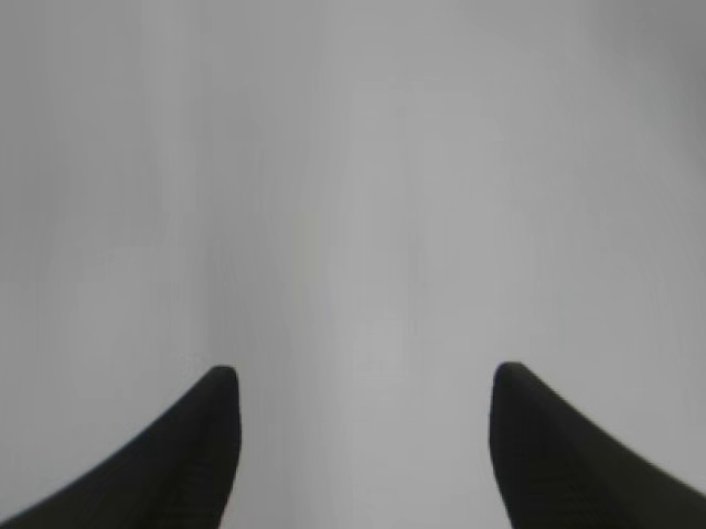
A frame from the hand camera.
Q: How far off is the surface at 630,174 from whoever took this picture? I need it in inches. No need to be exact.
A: It's about 12 in away.
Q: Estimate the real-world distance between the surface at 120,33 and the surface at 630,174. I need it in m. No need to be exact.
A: ~0.29 m
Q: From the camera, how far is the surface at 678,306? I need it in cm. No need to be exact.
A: It's about 30 cm away.
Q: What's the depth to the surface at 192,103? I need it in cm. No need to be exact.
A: 30 cm.
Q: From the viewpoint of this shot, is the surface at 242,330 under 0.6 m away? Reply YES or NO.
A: YES
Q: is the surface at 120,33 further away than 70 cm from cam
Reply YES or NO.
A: NO
